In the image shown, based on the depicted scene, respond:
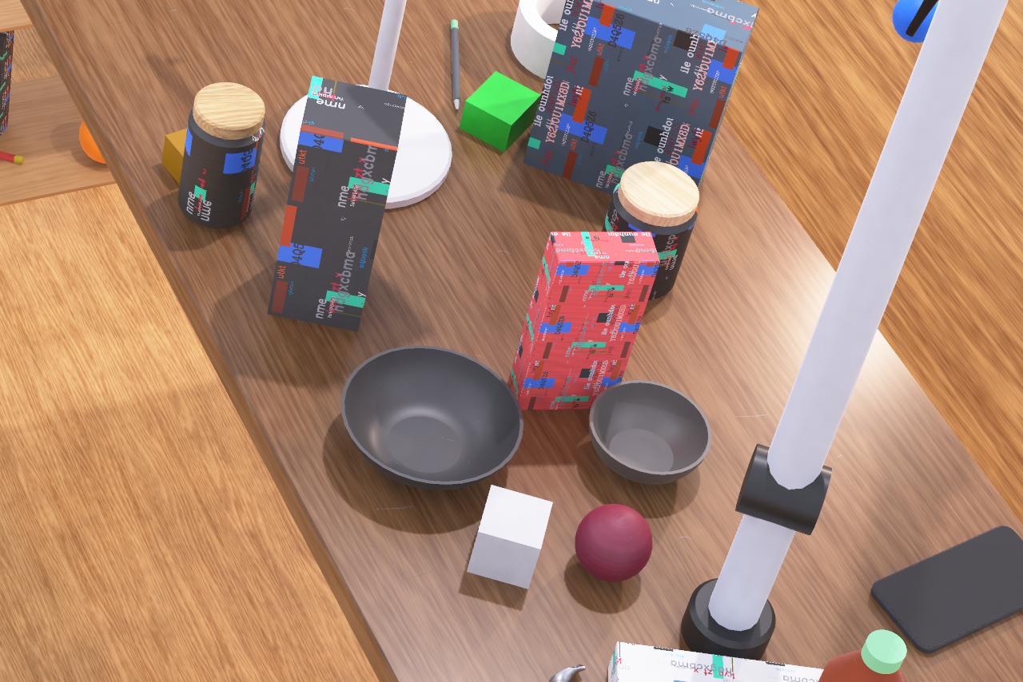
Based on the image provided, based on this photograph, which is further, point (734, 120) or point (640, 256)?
point (734, 120)

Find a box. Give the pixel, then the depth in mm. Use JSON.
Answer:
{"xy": [336, 203], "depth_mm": 2114}

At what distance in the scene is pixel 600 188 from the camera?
240.0 cm

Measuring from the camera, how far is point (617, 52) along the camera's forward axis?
2.29 m

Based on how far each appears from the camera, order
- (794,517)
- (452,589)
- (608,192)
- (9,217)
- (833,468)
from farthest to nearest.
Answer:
(9,217)
(608,192)
(833,468)
(452,589)
(794,517)

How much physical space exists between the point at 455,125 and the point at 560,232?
1.210 feet

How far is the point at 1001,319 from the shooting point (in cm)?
264.9

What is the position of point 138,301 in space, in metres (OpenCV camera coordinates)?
(-0.467, -0.050, 3.253)

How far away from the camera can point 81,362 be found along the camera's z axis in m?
3.17

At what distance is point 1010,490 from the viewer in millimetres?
2696

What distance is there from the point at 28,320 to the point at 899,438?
4.357ft

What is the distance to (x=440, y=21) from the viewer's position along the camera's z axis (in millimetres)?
2527

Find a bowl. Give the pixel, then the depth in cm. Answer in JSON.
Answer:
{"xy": [431, 417], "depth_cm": 216.2}

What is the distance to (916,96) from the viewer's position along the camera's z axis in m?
1.71

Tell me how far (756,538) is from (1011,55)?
796 mm

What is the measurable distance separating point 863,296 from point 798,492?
18.0 centimetres

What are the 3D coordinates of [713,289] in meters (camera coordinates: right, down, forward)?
(0.182, -0.046, 2.340)

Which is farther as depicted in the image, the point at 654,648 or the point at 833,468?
the point at 833,468

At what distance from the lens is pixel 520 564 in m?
2.04
